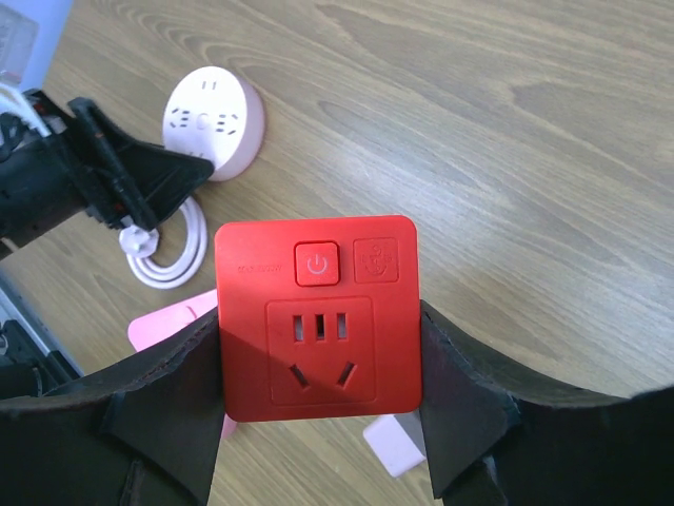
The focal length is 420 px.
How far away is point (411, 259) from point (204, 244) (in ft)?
1.068

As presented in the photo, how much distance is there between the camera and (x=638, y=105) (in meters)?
0.256

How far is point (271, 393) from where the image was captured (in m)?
0.120

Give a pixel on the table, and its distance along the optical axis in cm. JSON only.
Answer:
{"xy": [527, 127], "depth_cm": 28.4}

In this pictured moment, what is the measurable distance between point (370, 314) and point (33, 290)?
586mm

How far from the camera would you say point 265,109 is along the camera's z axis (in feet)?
1.258

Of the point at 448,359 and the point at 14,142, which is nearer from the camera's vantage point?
the point at 448,359

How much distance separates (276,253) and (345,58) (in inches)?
11.14

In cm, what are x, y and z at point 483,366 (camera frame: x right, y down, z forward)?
(3.0, 2.3, 8.6)

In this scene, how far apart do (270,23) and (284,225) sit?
13.36 inches

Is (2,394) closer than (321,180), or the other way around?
(321,180)

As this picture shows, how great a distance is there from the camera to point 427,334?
0.381 feet

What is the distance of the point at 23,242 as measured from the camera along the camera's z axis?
287 mm

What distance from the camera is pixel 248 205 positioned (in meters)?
0.388

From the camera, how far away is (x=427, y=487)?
0.306 meters

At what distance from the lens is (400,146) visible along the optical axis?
0.324 metres

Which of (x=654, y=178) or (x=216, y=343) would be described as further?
(x=654, y=178)

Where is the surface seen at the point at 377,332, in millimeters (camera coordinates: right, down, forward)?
(11, 22, 121)
